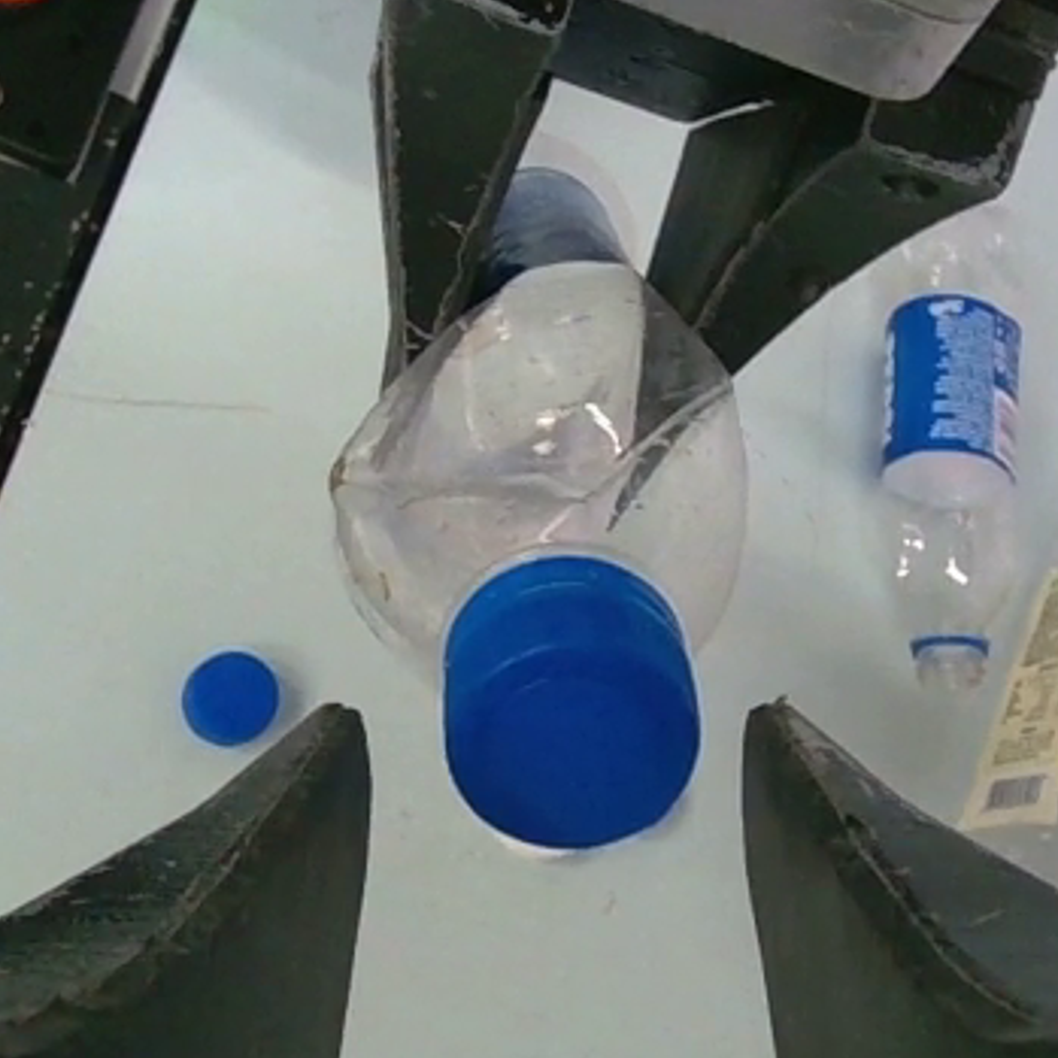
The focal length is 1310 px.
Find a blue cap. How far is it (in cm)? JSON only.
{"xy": [568, 680], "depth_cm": 14.5}
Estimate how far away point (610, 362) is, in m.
0.197
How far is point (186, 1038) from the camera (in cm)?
7.9
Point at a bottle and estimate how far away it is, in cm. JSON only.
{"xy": [541, 474], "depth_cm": 18.2}
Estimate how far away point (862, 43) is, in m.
0.111
